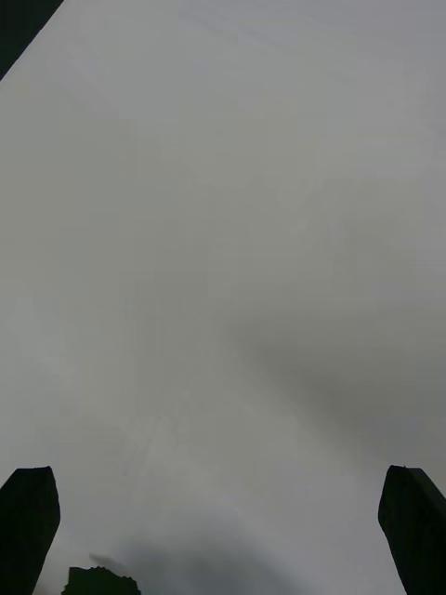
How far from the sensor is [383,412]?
0.266m

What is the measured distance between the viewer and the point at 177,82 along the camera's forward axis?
1.048 ft

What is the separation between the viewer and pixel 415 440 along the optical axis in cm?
26.2

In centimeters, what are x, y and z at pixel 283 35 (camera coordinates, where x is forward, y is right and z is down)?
(32.1, 5.6, -23.4)

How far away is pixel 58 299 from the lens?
0.293 m

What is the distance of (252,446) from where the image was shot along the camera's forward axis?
0.875 ft

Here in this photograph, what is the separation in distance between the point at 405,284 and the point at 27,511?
0.277 meters

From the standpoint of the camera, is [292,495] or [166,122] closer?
[292,495]

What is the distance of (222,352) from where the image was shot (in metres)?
0.279

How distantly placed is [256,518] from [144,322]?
0.543ft

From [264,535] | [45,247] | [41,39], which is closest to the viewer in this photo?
[264,535]

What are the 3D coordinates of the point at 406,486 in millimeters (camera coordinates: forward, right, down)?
(91, 47, 48)

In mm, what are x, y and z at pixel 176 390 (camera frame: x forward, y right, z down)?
(276, -34, 70)

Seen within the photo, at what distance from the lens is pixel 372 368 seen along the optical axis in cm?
27.1

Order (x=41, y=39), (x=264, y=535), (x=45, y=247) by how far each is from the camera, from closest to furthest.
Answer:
1. (x=264, y=535)
2. (x=45, y=247)
3. (x=41, y=39)

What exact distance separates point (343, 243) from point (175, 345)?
15.5cm

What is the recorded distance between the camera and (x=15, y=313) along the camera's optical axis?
293 millimetres

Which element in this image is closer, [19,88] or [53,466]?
[53,466]

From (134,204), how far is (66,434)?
0.622 feet

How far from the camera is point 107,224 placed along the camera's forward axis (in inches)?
11.85

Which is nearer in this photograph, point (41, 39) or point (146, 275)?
point (146, 275)

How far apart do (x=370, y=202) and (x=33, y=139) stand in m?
0.293

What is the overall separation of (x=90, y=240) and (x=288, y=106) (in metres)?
0.202
